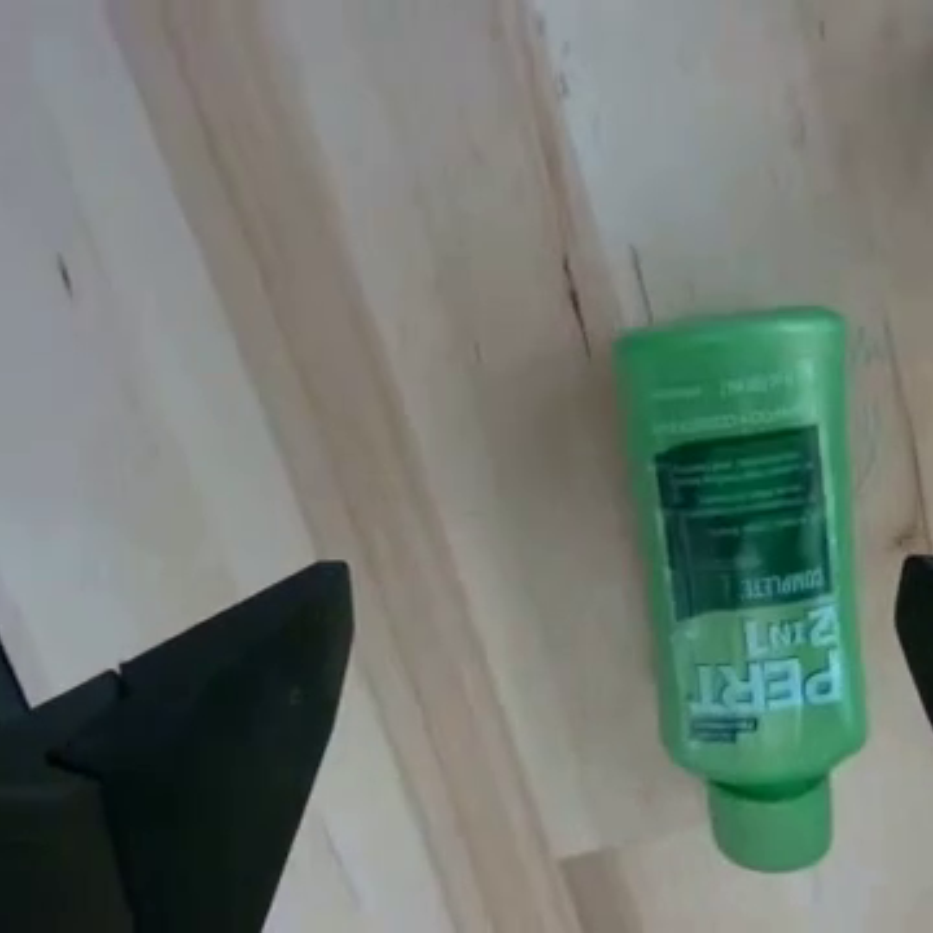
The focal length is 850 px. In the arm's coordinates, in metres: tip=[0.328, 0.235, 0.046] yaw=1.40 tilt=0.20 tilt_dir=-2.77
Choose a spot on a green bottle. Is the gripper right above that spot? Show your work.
Green bottle: at (747, 576)
Going straight down, the gripper lands at: (652, 546)
Gap right in the image ≈ 0.015 m
Gap up in the image ≈ -0.004 m
Image right, in the arm's axes = (cos(yaw), sin(yaw)) = (cos(1.40), sin(1.40)) = (0.170, 0.985)
Image up, in the arm's axes = (-sin(yaw), cos(yaw)) = (-0.985, 0.170)
Move = gap right · image right + gap up · image up = 0.015 · (0.170, 0.985) + (-0.004) · (-0.985, 0.170) = (0.006, 0.014) m
New position = tip + move = (0.328, 0.235) + (0.006, 0.014) = (0.334, 0.249) m
Length of the move = √(0.006² + 0.014²) = 0.015 m
Lined up (within 0.02 m)? 0.015 < 0.02, so yes
